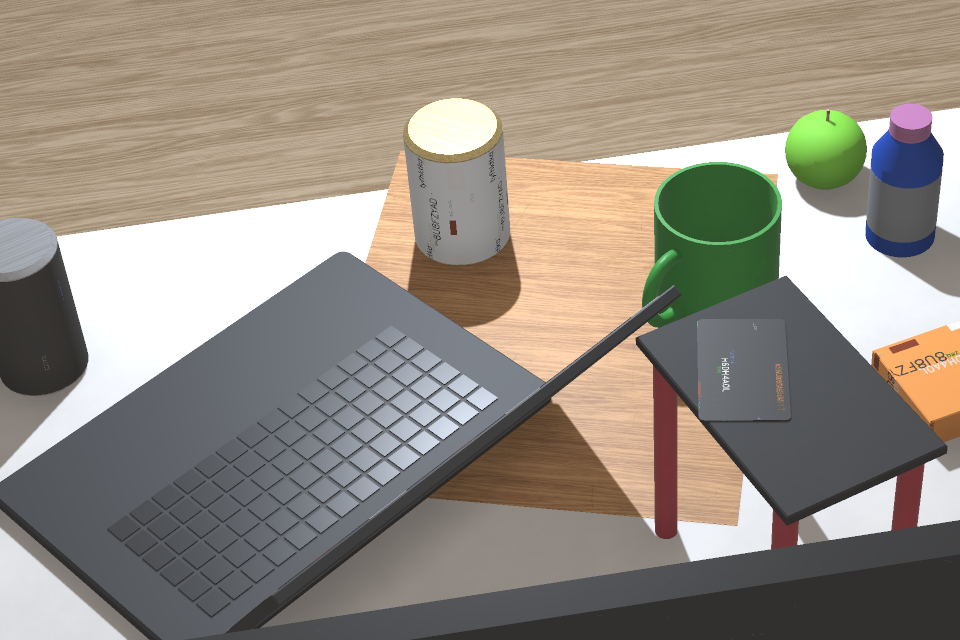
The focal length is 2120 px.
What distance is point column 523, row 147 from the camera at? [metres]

Maybe 2.96 metres.

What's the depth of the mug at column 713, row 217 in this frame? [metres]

Estimated at 1.57 metres.

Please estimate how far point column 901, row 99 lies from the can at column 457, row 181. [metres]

Roughly 1.57 metres in a straight line.

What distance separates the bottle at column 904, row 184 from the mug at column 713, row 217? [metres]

Approximately 0.14 metres.

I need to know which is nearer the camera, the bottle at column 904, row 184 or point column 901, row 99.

It's the bottle at column 904, row 184.

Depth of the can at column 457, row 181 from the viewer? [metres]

Looks like 1.55 metres.

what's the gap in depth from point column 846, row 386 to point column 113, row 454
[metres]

0.22 metres more distance.

